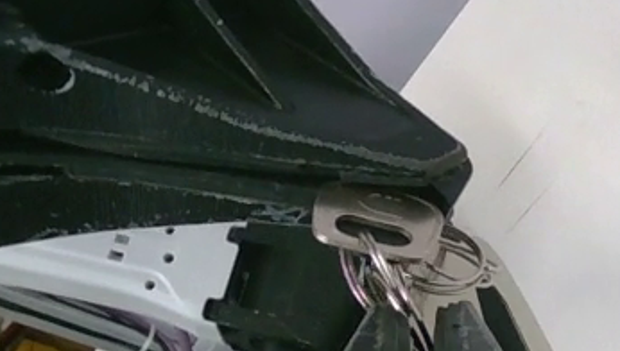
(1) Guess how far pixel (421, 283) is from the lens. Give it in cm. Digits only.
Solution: 15.1
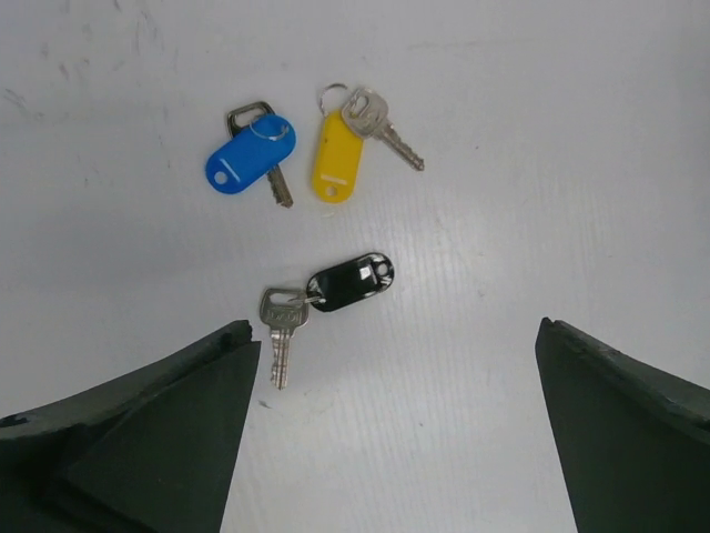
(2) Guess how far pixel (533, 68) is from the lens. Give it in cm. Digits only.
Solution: 26.4
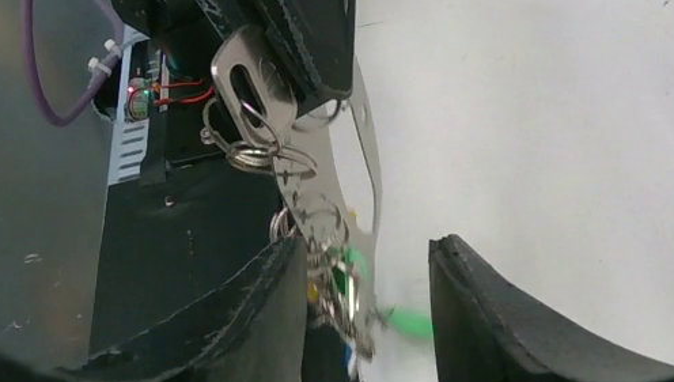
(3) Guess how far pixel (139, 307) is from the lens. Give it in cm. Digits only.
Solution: 38.4
